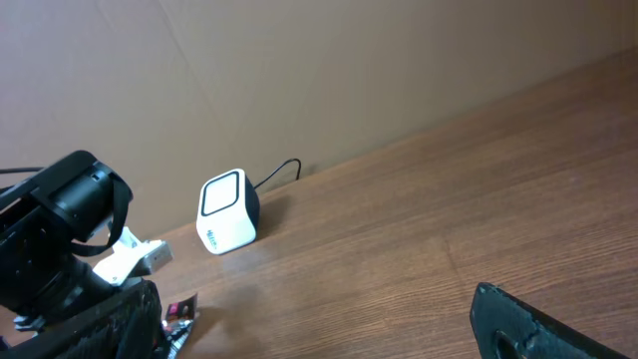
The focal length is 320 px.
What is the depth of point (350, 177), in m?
0.57
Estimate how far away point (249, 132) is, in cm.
63.3
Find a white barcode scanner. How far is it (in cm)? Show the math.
Location: (229, 199)
Edges: (196, 223), (258, 199)
Size in the image = sqrt((258 - 196)^2 + (223 - 199)^2) = 66 px
Physical size: about 10.9 cm
Depth = focal length * physical size / size in the image = 320 * 10.9 / 66 = 52.8 cm
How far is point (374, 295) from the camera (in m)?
0.32
